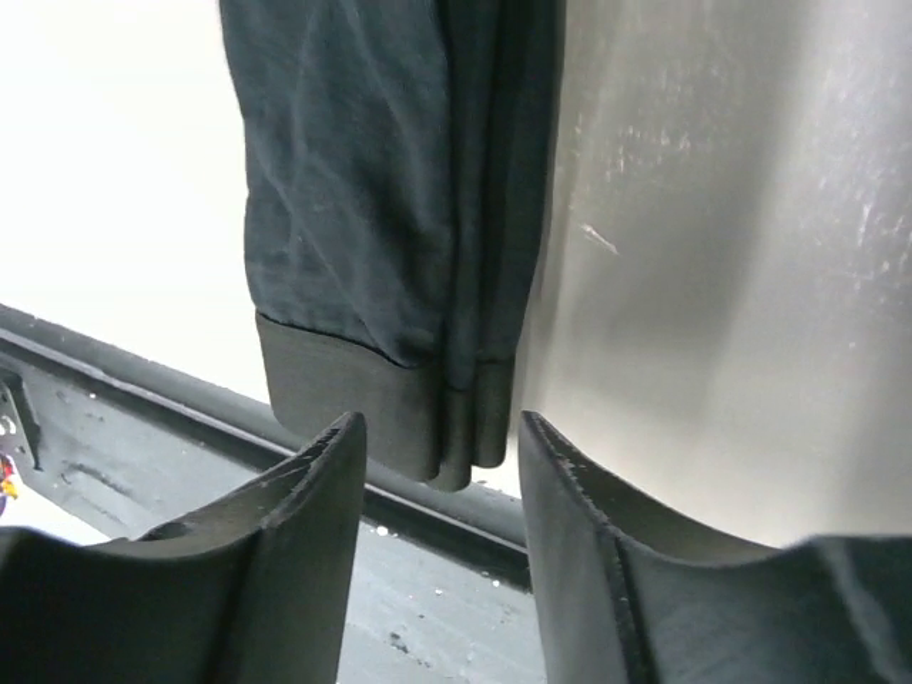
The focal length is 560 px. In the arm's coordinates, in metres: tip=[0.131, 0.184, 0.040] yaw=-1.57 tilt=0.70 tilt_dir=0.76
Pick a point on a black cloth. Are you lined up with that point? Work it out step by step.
Black cloth: at (396, 114)
Spot straight below the gripper: (475, 393)
Offset right in the picture ≈ -0.018 m
Offset up in the picture ≈ 0.076 m
Picture right, in the arm's axes = (cos(yaw), sin(yaw)) = (cos(-1.57), sin(-1.57)) = (0.001, -1.000)
Picture up, in the arm's axes = (-sin(yaw), cos(yaw)) = (1.000, 0.001)
Move = offset right × picture right + offset up × picture up = -0.018 × (0.001, -1.000) + 0.076 × (1.000, 0.001) = (0.076, 0.018) m
Target = tip + move = (0.131, 0.184) + (0.076, 0.018) = (0.207, 0.202) m
Length of the move = √(0.076² + 0.018²) = 0.078 m
Lined up (within 0.02 m)? 0.078 ≥ 0.02, so no
